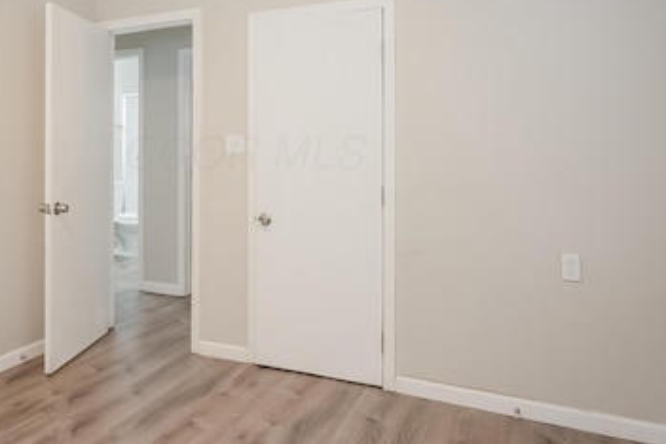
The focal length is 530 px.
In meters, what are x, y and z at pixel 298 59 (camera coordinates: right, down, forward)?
(-0.20, -0.93, 2.91)

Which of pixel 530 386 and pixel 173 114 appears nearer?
pixel 530 386

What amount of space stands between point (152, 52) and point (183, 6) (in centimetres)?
150

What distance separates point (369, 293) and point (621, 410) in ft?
3.82

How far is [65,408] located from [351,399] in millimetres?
1425

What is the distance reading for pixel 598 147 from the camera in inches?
99.9

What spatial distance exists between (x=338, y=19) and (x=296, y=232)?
1213 mm

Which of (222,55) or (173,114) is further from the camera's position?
(173,114)

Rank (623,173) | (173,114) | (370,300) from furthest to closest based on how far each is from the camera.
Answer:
(173,114), (370,300), (623,173)

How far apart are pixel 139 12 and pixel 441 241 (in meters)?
2.35

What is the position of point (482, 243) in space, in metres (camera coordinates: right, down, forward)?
(0.69, 0.08, 2.74)

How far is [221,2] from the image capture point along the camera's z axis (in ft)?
9.85

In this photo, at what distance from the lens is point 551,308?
2.69 meters

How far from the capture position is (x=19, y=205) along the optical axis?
2893mm

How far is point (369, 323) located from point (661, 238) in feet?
4.48

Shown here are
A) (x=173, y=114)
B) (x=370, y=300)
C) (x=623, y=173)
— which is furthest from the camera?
(x=173, y=114)

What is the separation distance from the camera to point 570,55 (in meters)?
2.52

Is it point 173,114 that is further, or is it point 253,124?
point 173,114

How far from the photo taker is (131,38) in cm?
441

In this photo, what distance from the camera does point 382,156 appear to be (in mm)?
2846

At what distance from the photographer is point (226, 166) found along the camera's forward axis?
10.3 ft

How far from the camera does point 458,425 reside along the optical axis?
2683 millimetres

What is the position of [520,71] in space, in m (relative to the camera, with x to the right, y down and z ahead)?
(0.86, -0.73, 2.59)
